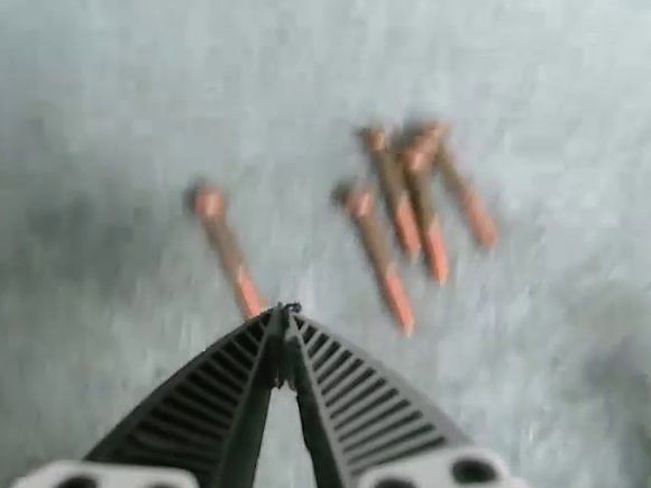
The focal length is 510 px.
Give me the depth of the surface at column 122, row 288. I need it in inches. 9.0 inches
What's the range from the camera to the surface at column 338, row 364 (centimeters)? 10.9 centimeters
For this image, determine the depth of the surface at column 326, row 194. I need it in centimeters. 25.7 centimeters
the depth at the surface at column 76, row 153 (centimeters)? 24.8 centimeters
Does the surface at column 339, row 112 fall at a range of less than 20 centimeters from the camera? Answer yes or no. No
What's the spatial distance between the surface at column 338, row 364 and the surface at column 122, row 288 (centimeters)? 15.2 centimeters
